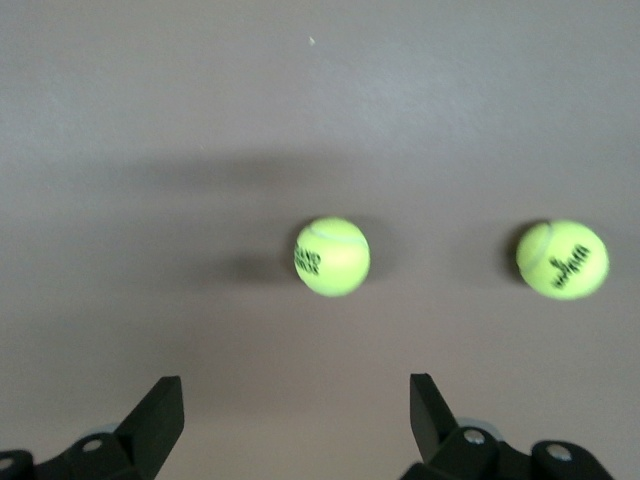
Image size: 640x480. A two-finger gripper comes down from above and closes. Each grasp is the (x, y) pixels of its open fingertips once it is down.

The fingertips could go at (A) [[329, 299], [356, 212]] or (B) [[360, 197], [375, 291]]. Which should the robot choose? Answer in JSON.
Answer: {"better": "A", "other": "slips"}

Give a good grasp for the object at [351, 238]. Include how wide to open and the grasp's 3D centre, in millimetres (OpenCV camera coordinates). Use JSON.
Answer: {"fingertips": [[283, 252], [380, 255]], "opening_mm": 87, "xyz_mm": [8, 12, 347]}

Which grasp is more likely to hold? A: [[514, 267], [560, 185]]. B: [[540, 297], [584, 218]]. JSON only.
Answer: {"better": "B", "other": "slips"}

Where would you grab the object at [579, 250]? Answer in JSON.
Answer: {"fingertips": [[526, 297], [587, 213]]}

